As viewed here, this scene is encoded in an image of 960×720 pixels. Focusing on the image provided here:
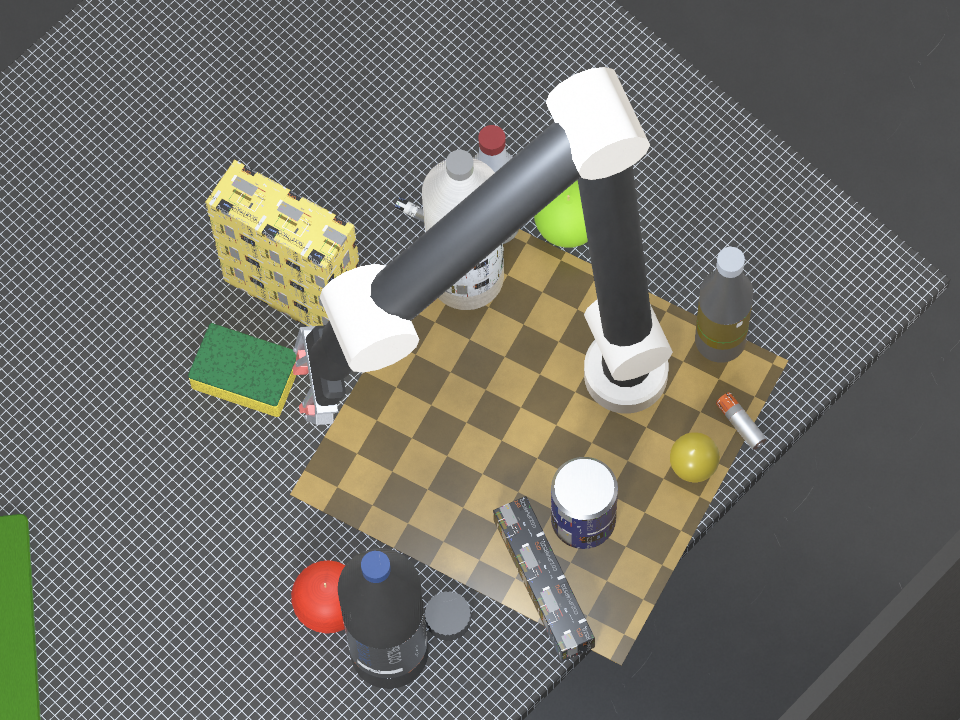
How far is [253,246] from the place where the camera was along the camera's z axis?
11.927ft

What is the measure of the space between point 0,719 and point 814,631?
4.294 ft

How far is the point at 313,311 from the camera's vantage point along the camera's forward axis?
3716mm

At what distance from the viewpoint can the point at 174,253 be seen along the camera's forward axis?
12.523ft

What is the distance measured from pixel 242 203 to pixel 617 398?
1.592 ft

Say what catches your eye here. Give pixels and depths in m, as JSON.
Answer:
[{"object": "box", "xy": [544, 579], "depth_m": 3.617}, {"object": "battery", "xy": [741, 421], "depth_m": 3.701}]

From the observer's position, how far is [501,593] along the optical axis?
365.2cm

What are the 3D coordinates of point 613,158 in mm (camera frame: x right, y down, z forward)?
(127, -191, 3074)

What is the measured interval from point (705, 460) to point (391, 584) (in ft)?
1.52

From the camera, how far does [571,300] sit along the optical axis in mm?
3783

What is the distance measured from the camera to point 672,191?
3.83m

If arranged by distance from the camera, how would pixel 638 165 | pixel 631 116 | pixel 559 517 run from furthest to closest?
pixel 638 165 > pixel 559 517 > pixel 631 116

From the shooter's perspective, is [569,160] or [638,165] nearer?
[569,160]

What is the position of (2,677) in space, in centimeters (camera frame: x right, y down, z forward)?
(-53.3, 35.5, 361.6)

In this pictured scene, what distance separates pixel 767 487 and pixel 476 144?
2.937ft

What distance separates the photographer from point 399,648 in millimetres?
3482

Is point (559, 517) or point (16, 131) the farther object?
point (16, 131)

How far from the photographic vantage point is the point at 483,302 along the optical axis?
12.376ft
